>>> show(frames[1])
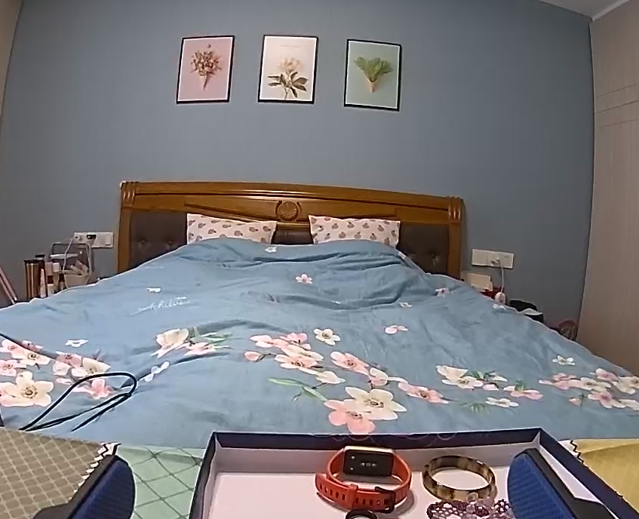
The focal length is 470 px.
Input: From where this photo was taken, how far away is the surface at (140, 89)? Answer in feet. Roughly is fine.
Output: Approximately 8 feet
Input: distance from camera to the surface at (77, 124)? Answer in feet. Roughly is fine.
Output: Approximately 8 feet
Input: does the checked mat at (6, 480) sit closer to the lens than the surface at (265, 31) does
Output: Yes
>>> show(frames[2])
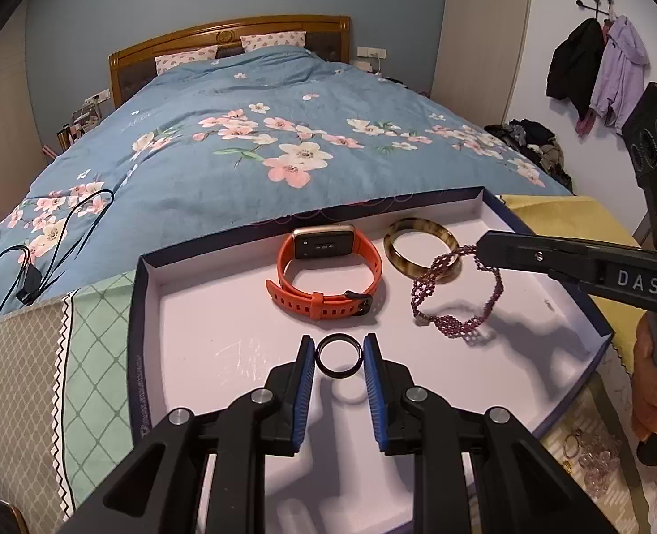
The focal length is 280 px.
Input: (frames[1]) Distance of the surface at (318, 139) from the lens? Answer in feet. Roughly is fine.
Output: Approximately 8 feet
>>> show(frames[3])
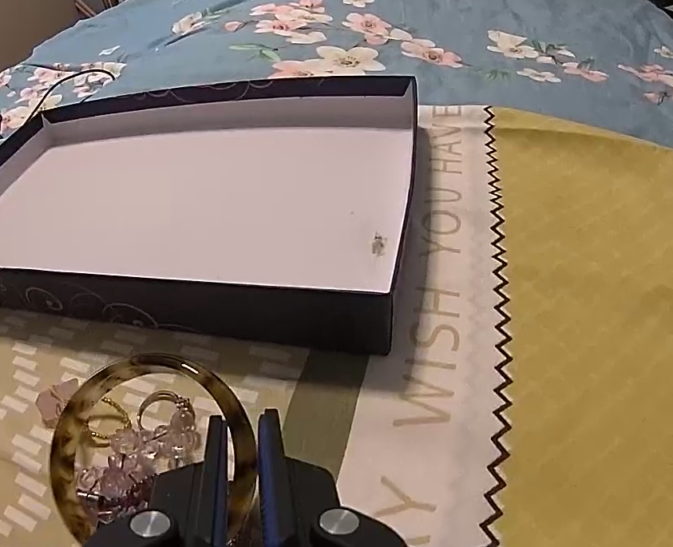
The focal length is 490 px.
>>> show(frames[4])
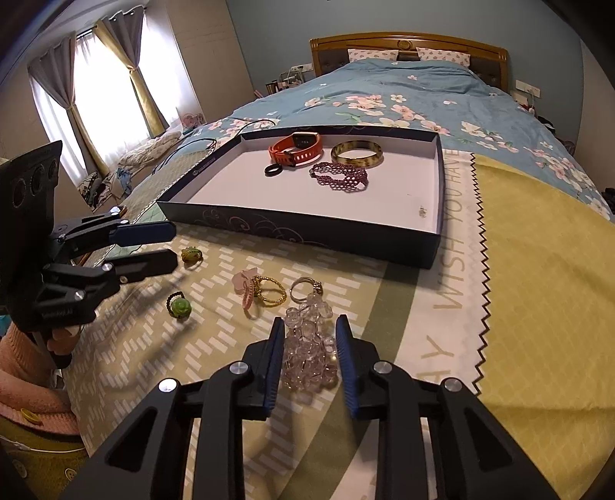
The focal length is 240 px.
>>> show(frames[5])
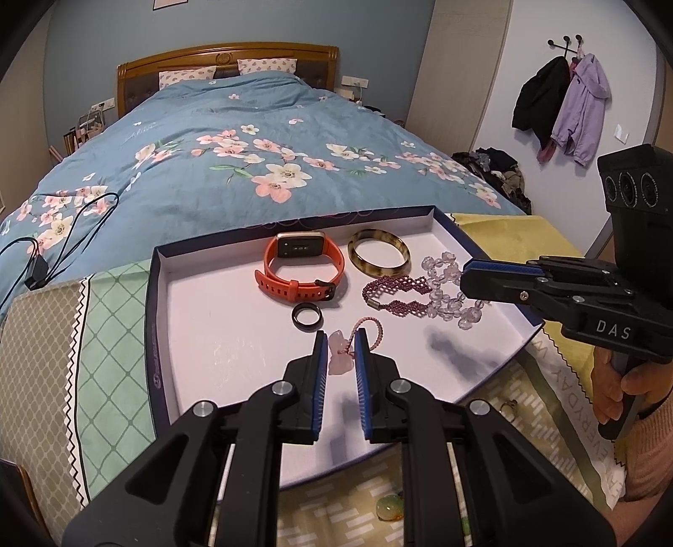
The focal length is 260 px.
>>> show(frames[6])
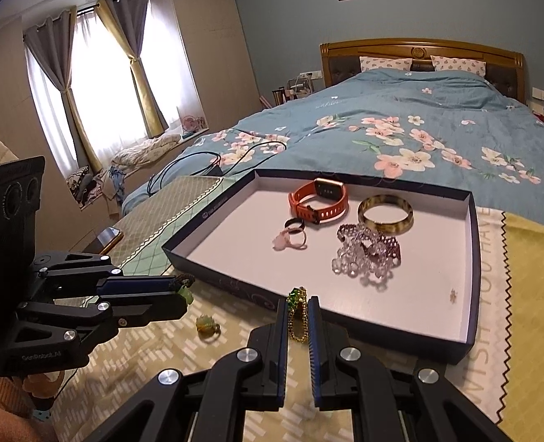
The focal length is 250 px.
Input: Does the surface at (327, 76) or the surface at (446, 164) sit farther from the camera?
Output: The surface at (327, 76)
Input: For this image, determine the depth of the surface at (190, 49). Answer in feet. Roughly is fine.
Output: Approximately 7 feet
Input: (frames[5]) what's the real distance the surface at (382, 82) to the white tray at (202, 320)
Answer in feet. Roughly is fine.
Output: Approximately 8 feet
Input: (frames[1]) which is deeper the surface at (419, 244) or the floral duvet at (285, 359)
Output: The surface at (419, 244)
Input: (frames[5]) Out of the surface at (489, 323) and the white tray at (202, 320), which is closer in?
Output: The white tray at (202, 320)
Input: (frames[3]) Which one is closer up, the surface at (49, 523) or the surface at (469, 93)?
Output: The surface at (49, 523)
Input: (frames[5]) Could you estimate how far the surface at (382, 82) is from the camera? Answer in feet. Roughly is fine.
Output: Approximately 6 feet
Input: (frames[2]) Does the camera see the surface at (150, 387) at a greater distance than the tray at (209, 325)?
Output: No
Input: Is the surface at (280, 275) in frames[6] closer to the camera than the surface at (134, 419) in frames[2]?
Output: No
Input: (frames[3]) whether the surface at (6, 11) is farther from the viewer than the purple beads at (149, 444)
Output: Yes
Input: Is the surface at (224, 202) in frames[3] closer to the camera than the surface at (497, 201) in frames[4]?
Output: No
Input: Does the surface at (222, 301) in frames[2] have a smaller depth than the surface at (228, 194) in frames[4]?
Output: Yes
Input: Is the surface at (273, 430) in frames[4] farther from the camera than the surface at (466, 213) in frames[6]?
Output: No
